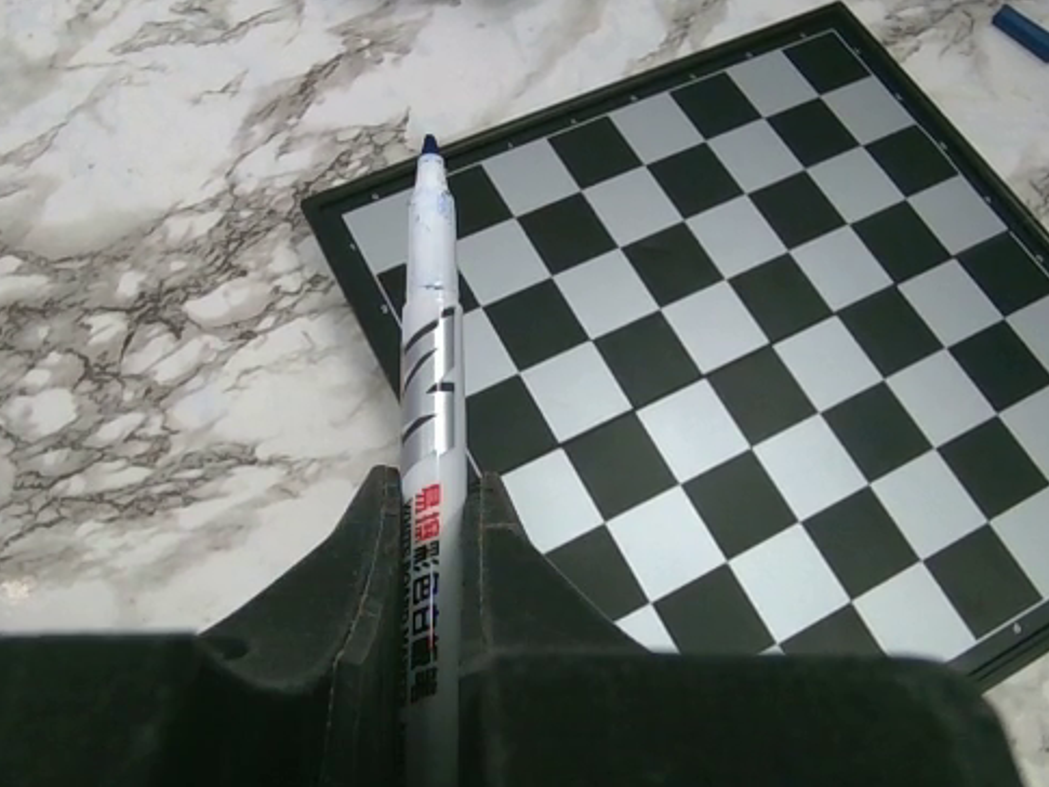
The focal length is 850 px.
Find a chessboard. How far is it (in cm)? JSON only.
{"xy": [807, 403], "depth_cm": 36.2}
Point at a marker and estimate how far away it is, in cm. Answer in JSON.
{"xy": [433, 316], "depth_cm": 13.3}
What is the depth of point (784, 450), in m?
0.35
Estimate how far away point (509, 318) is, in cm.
37.2
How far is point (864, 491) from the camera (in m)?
0.35
